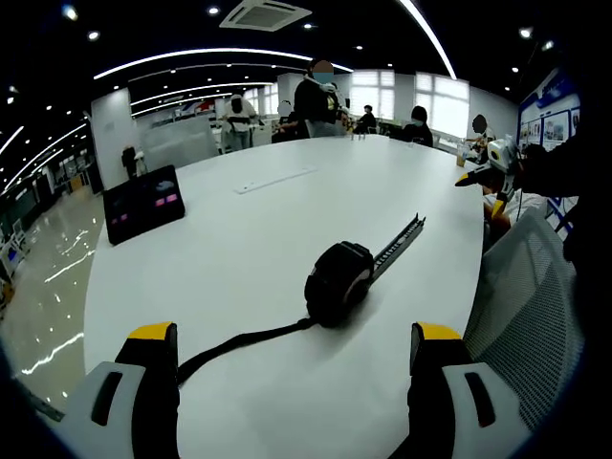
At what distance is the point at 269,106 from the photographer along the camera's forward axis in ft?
18.494

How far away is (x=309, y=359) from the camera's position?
0.607 ft

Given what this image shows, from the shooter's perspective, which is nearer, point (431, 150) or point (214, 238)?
point (214, 238)

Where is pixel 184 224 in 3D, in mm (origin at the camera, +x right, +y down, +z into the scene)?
(-276, -20, 420)

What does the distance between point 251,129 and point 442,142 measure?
9.676 ft

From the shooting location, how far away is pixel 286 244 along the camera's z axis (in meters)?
0.355

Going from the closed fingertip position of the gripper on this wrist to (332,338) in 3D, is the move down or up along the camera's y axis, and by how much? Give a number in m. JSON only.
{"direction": "down", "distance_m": 0.062}

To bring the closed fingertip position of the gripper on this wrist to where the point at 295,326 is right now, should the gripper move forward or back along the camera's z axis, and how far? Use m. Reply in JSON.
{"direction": "forward", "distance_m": 0.100}

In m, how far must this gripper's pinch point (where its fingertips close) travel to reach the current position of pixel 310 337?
0.110

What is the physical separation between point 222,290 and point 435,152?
1847 millimetres

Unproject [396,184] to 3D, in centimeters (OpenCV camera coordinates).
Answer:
(31.9, -16.4, 61.6)

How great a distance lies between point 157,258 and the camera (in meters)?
0.319

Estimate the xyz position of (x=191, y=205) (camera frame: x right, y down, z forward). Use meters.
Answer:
(-0.308, -0.078, 0.505)

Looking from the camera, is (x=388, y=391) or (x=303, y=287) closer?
(x=388, y=391)

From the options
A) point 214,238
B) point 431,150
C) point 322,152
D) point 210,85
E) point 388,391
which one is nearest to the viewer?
point 388,391

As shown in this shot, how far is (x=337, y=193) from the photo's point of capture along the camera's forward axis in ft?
1.761

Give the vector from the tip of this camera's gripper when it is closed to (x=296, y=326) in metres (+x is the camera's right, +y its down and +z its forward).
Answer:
(-0.009, 0.049, 0.100)

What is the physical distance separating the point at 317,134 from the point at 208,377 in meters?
1.623

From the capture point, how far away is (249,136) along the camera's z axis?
9.498ft

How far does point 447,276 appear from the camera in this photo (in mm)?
272

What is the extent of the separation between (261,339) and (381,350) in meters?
0.136

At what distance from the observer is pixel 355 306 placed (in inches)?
9.53

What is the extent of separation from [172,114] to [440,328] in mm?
7351

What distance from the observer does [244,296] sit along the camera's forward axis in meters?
0.258

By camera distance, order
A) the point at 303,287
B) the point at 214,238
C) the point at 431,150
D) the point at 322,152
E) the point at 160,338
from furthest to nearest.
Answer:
the point at 431,150 > the point at 322,152 > the point at 214,238 > the point at 303,287 > the point at 160,338

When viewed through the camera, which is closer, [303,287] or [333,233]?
[303,287]

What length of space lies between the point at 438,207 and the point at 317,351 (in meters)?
0.519
